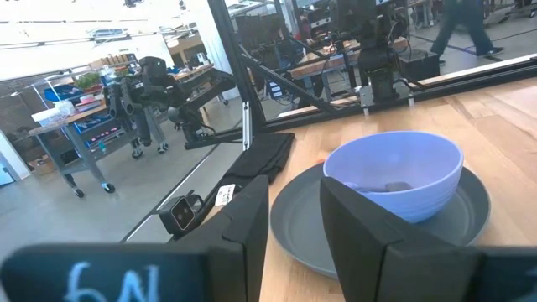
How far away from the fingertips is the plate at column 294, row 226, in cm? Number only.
29.1
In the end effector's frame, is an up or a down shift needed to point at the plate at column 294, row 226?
down
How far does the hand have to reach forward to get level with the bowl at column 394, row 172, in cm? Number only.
25.2
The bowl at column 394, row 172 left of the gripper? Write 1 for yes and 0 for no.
0
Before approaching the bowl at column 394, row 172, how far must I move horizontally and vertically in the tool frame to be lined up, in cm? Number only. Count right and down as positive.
(16.4, 10.8)
